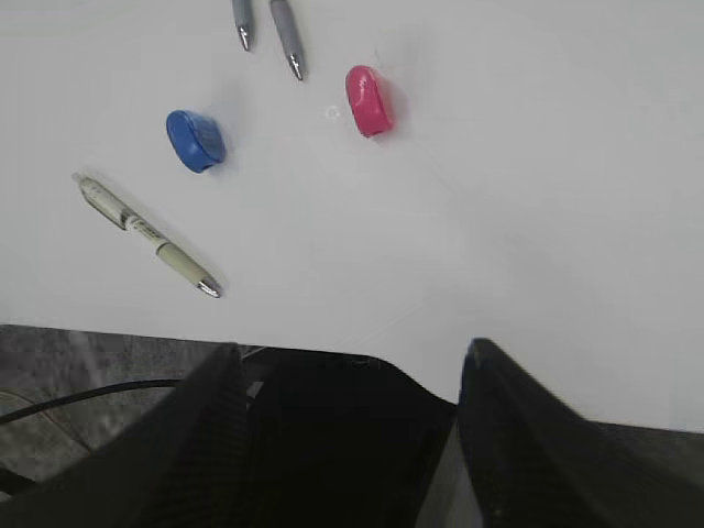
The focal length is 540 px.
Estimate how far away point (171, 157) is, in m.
0.386
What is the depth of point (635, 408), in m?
0.298
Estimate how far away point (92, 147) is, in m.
0.406
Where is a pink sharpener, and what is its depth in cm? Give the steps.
Location: (369, 100)
Opposite edges: (358, 65), (379, 134)
Size in the image = sqrt((379 - 358)**2 + (134 - 65)**2) = 72 px
Actual size ~ 4.1 cm
Distance = focal length * actual size / size in the image = 540 * 4.1 / 72 = 30.8 cm
